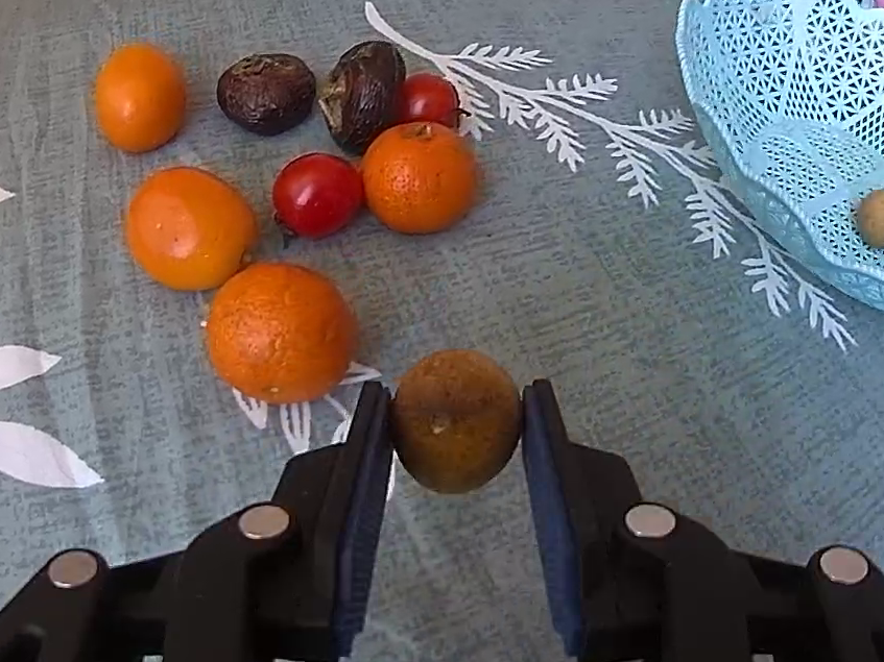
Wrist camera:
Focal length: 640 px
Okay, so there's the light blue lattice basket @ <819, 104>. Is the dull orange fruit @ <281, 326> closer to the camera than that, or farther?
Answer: Closer.
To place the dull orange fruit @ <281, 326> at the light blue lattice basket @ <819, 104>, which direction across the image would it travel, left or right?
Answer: Right.
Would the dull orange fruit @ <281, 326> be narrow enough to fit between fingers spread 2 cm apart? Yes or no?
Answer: No.
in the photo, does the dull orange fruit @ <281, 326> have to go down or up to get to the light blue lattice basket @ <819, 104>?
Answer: Up.
